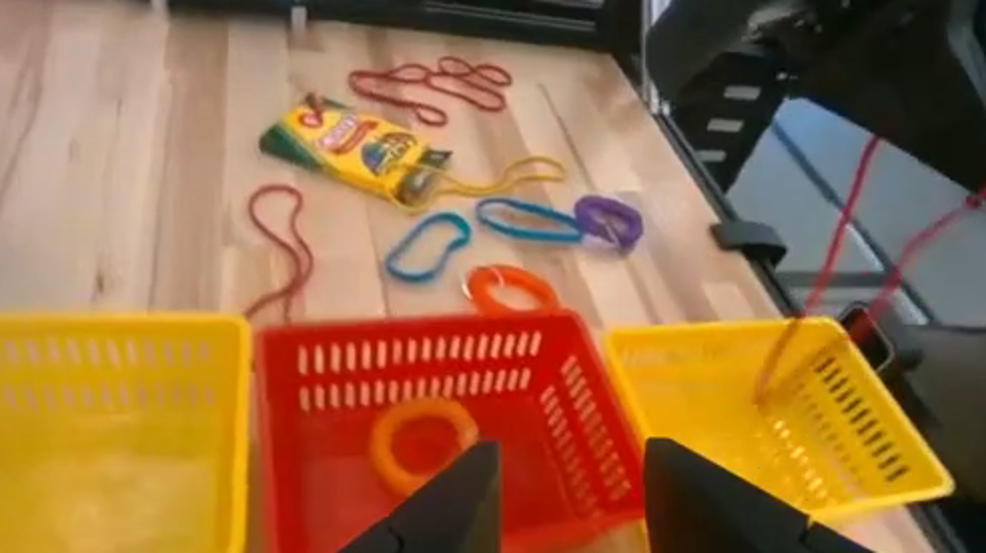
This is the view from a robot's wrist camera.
Q: Which side of the frame, left or right, holds the yellow tray seen at (x=61, y=419)?
Options: right | left
A: left
Q: Dragging the yellow tray seen at (x=61, y=419) to the left in the image: away from the centre or toward the centre?
Options: away from the centre | toward the centre
A: away from the centre
